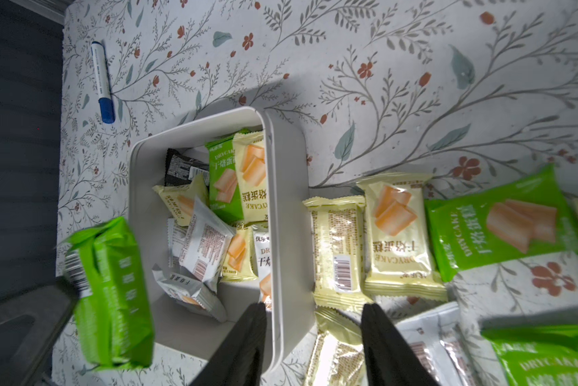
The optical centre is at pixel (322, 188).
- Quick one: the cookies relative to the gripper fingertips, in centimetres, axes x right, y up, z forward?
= (5.6, 1.9, 6.9)
